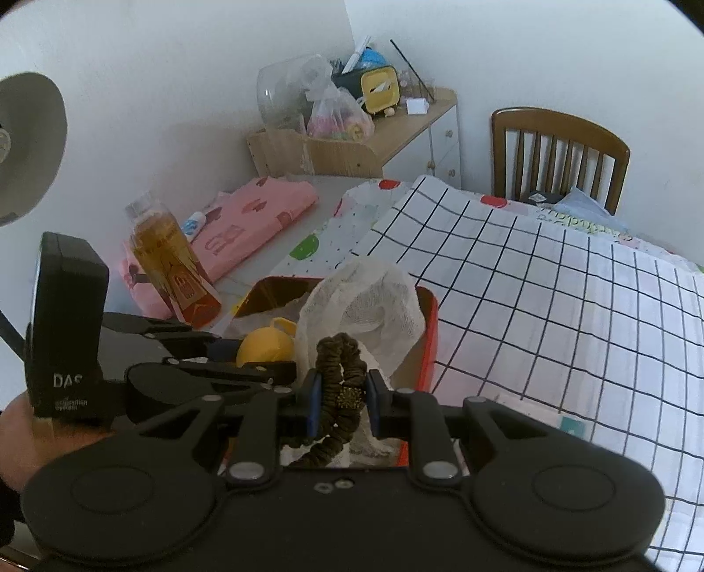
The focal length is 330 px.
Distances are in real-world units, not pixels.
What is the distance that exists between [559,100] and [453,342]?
3.132 feet

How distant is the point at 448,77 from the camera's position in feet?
2.85

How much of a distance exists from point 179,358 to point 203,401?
0.15 meters

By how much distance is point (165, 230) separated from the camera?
1.057 ft

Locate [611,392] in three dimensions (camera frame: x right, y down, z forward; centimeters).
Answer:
(25.1, 8.7, 22.4)

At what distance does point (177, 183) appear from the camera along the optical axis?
2.006ft

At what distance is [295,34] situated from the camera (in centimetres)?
70.6

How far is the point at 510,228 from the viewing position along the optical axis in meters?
0.41

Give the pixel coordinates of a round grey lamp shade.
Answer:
[27,145]

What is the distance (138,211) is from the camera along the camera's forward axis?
30.0 cm

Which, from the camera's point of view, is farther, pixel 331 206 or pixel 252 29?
pixel 252 29

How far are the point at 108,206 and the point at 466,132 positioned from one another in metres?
1.09

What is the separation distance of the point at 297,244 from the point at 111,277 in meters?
0.40

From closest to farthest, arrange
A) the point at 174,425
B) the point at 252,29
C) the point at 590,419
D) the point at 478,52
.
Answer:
the point at 174,425 → the point at 590,419 → the point at 252,29 → the point at 478,52

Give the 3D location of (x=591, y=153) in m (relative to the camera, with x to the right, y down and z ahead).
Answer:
(0.732, -0.441, 0.699)

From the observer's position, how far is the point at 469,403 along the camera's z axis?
86 mm

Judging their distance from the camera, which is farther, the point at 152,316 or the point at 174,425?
the point at 152,316

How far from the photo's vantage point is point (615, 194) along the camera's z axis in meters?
0.67

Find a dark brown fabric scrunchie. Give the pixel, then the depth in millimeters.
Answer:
(341,374), 129 millimeters
